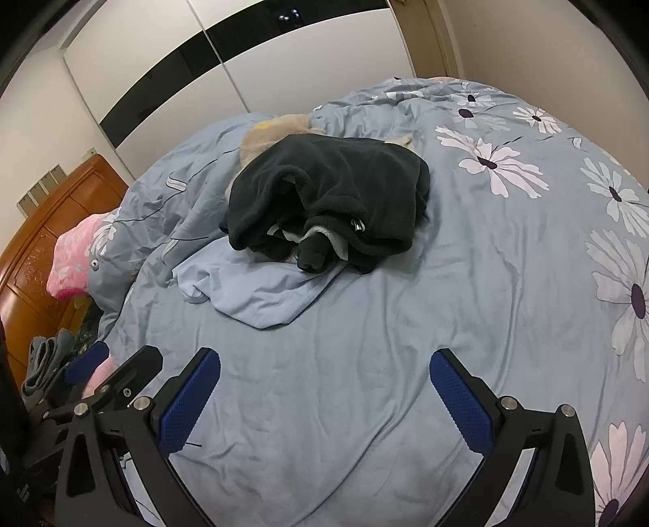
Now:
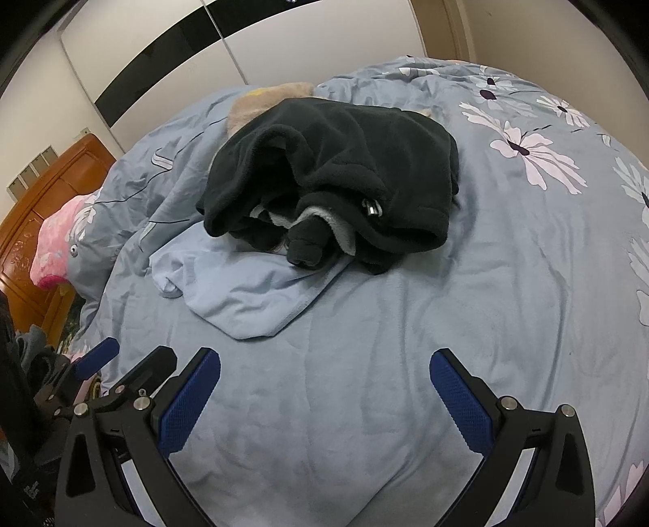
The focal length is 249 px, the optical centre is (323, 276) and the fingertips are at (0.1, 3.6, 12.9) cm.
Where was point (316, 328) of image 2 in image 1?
[321, 314]
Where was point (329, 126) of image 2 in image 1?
[326, 165]
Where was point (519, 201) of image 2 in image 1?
[480, 210]
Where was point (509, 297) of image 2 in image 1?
[465, 284]
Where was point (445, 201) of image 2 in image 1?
[409, 216]
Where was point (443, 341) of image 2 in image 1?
[414, 318]
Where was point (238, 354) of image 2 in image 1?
[260, 340]
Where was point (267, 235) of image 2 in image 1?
[281, 248]
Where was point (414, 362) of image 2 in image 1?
[393, 333]
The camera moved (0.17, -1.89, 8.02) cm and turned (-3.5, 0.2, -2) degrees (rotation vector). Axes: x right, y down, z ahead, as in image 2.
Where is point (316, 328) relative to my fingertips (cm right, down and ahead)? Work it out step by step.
In image 1: (321, 314)
Lens distortion: small
With the camera's turn undone = (321, 314) rotated by (3.5, -0.2, 2) degrees = (319, 298)
Shift in y = 298 − 328 = -30 px
Pixels from centre = 298 − 276 = 22 px
Depth = (focal length × move down − pixels from centre × move ahead) ÷ shift = (249 × (-1.89) − 22 × 8.02) ÷ (-30) = (-470.61 − 176.44) ÷ (-30) = -647.05 ÷ (-30) = 21.6 cm
Right of the camera = (x − centre x) × depth ÷ focal length = (316 − 323) × 21.6 ÷ 249 = -0.6 cm
Down from the camera = (y − centre y) × depth ÷ focal length = (328 − 276) × 21.6 ÷ 249 = 4.5 cm
From the fingertips = (right, down, depth) − fingertips = (-0.6, 4.5, 21.6) − (0.1, 3.6, 12.9) = (-0.7, 0.9, 8.7) cm
Is that point where the fingertips would close? no
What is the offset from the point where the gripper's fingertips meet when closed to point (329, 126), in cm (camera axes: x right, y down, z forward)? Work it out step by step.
In image 1: (326, 165)
Lens distortion: too large to triangulate
Depth ≈ 19.6 cm
Right of the camera ≈ 0.6 cm
Down from the camera ≈ -13.7 cm
From the fingertips = (right, down, depth) − fingertips = (0.6, -13.7, 19.6) − (0.1, 3.6, 12.9) = (0.5, -17.3, 6.7) cm
Is that point where the fingertips would close? no
